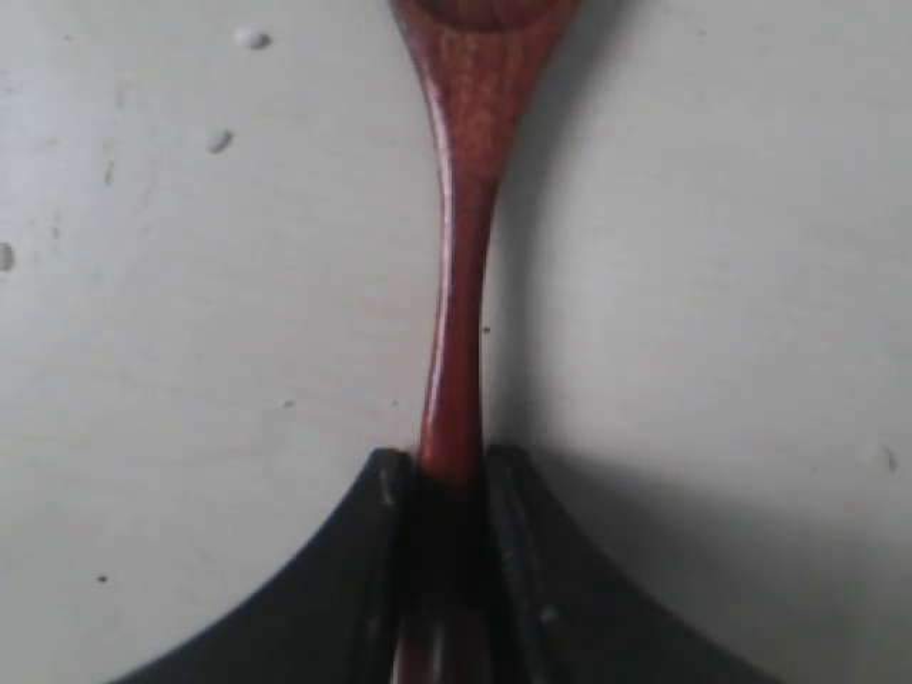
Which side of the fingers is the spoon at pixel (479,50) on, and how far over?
right: 0.5cm
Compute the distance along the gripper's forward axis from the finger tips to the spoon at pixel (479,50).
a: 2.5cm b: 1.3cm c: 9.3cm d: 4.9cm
b
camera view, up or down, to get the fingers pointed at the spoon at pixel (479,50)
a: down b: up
b
